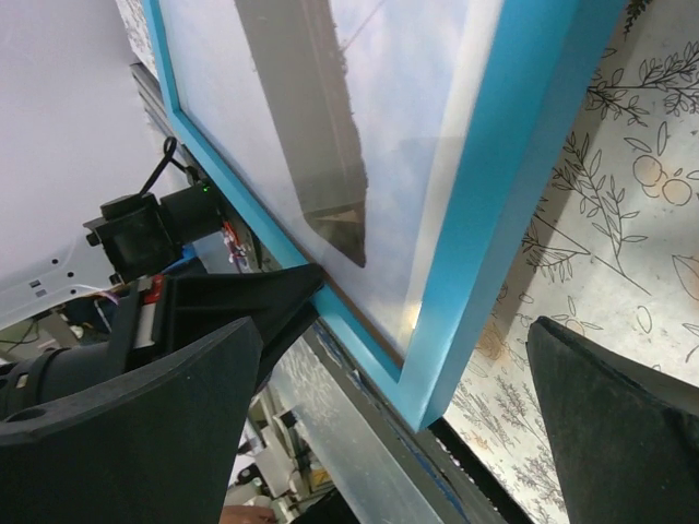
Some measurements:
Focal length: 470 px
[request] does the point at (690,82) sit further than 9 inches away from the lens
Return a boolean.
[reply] False
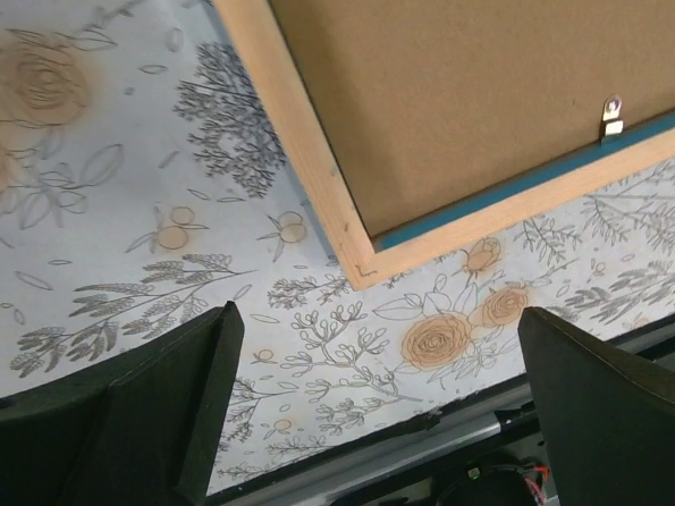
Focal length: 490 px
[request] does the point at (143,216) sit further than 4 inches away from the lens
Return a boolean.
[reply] True
